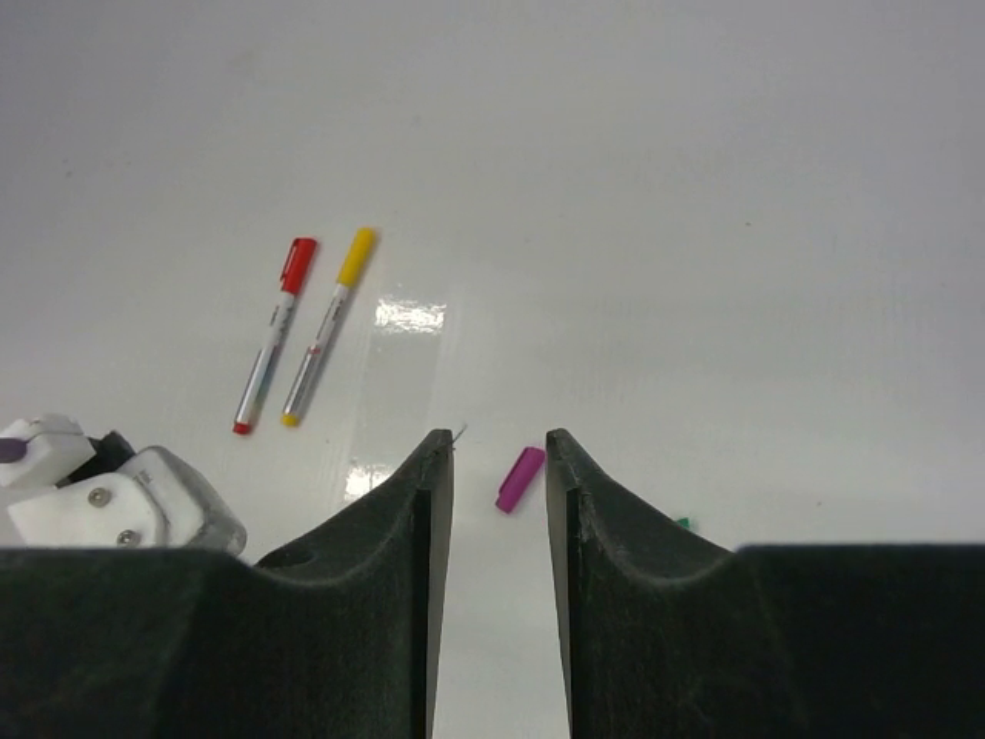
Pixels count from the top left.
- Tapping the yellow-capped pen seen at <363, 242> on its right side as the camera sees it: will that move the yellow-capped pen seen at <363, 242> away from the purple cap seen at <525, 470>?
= yes
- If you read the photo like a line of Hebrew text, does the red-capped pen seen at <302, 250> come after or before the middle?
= after
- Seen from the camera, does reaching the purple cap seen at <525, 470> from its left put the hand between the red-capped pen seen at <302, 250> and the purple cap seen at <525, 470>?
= yes
